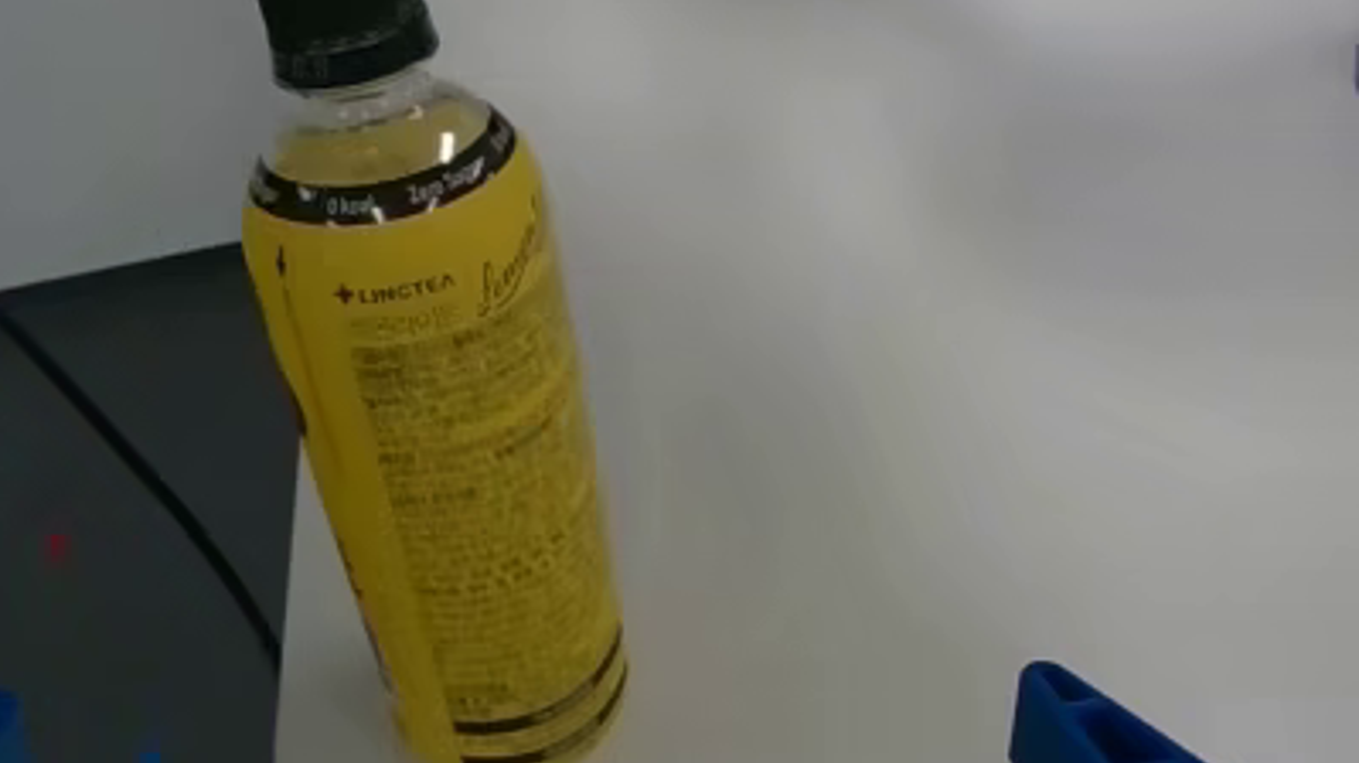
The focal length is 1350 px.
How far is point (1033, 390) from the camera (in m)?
0.431
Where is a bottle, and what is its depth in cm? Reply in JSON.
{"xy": [407, 274], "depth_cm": 25.1}
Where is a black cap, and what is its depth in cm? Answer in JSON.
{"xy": [338, 1], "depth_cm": 23.7}
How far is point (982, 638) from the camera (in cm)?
35.1
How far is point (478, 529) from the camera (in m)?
0.285
